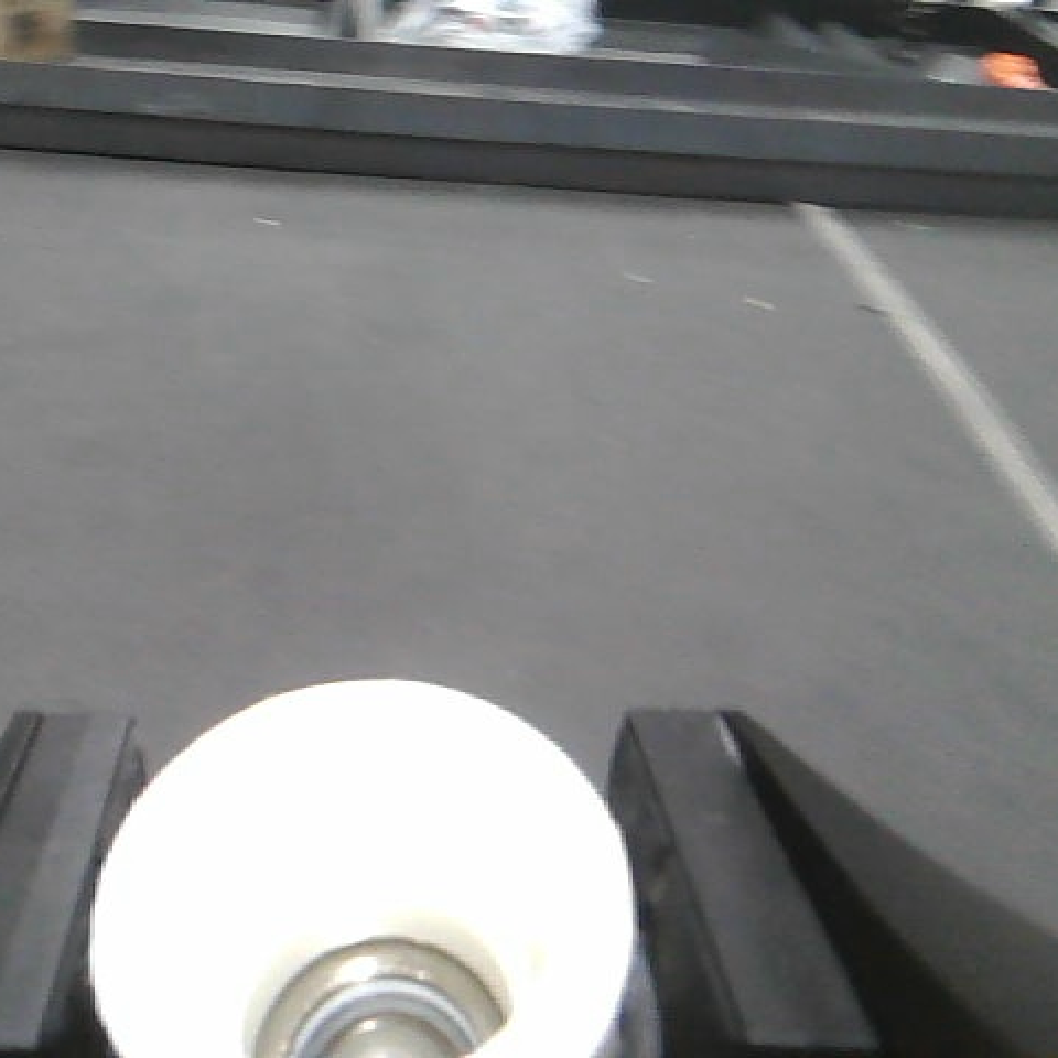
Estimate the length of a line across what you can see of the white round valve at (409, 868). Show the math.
True size ≈ 4.7 cm
Endpoints: (102, 868), (629, 868)
Size in pixels = 629 - 102 = 527 px
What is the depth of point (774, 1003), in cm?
7.8
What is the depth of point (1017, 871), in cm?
44.7
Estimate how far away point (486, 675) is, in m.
0.521
